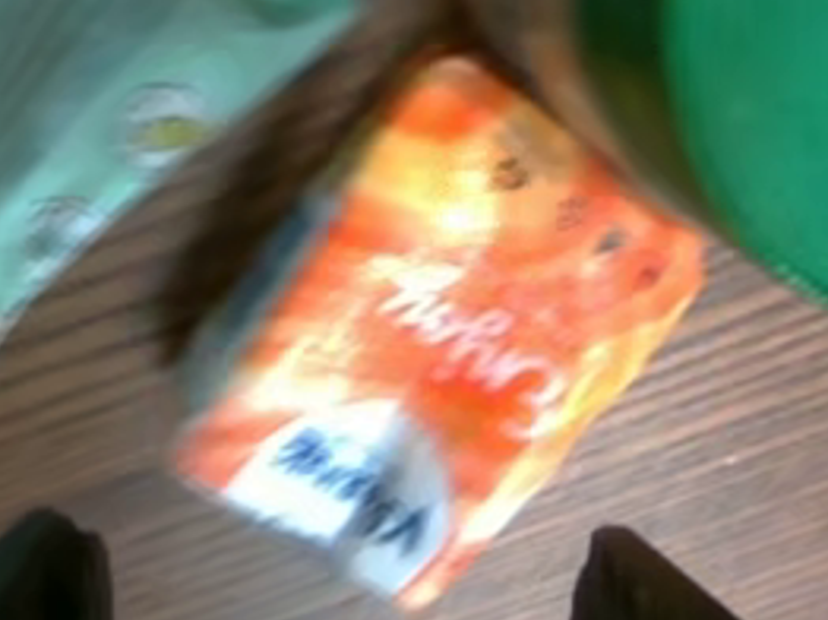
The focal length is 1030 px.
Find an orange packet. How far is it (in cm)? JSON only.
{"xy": [459, 305], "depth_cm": 14.8}
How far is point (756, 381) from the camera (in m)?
0.189
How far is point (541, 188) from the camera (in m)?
0.142
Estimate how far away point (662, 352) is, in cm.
18.5
